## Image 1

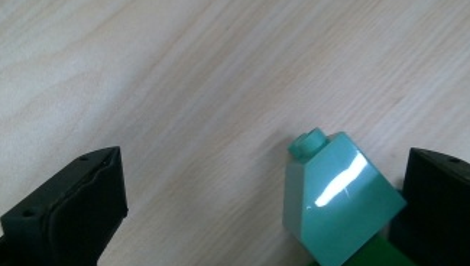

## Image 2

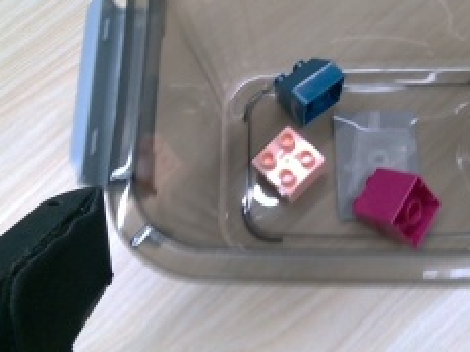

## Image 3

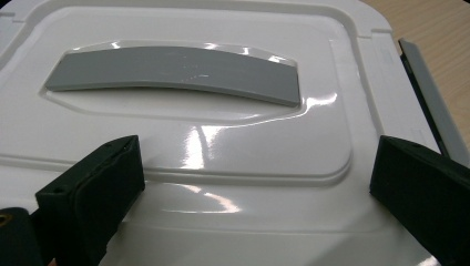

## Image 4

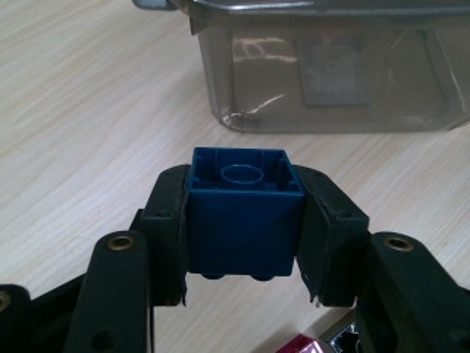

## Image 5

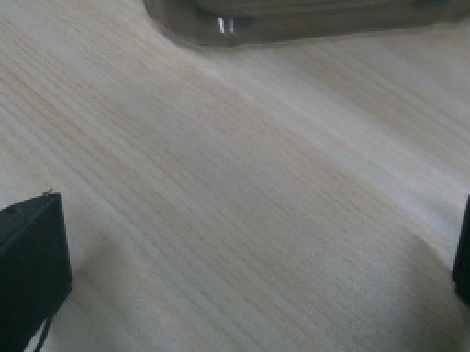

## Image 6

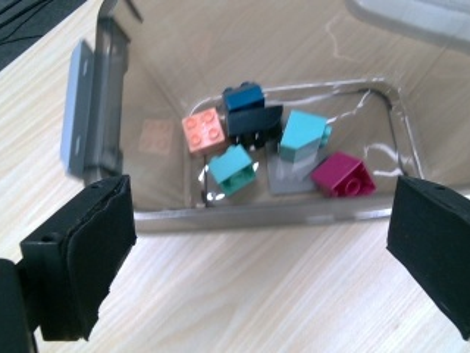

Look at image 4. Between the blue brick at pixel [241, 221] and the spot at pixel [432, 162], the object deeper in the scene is the spot at pixel [432, 162].
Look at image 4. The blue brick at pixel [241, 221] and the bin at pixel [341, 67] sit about 0.114 metres from each other.
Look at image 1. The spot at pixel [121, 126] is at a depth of 0.125 metres.
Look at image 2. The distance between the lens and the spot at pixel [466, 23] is 0.298 metres.
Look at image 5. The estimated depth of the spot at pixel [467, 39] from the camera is 0.136 metres.
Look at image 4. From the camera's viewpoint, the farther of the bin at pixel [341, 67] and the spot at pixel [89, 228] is the spot at pixel [89, 228].
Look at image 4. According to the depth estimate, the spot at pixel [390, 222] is 0.225 metres from the camera.
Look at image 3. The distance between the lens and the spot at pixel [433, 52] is 0.330 metres.
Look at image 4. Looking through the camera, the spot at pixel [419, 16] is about 0.121 metres away.
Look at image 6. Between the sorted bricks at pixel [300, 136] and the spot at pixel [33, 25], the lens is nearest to the sorted bricks at pixel [300, 136].
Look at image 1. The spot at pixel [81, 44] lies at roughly 0.128 metres from the camera.
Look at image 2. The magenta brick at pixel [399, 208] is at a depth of 0.237 metres.
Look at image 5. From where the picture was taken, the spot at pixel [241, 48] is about 0.133 metres away.
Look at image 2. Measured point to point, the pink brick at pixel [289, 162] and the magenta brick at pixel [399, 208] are 0.068 metres apart.
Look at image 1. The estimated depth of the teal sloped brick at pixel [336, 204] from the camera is 0.092 metres.
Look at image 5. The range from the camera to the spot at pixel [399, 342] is 0.092 metres.
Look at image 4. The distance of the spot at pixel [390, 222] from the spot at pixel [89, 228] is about 0.206 metres.
